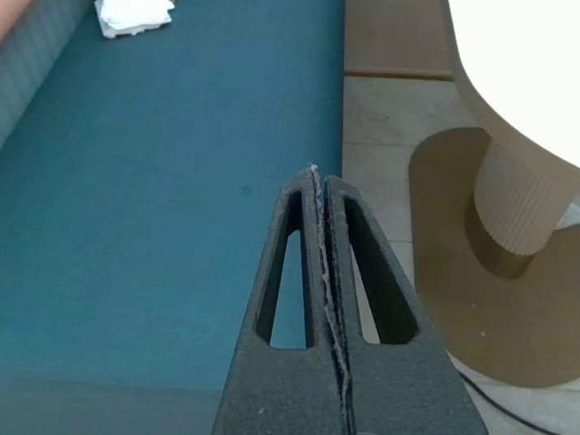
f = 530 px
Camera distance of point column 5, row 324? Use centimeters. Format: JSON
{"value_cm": 60.9}
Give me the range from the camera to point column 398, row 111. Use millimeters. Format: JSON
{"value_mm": 1511}
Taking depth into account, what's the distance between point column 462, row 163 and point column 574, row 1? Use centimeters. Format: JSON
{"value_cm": 87.5}
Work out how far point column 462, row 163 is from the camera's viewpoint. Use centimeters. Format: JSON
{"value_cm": 134.5}
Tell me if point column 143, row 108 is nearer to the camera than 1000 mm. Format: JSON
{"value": true}
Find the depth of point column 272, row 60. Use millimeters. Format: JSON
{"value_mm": 940}
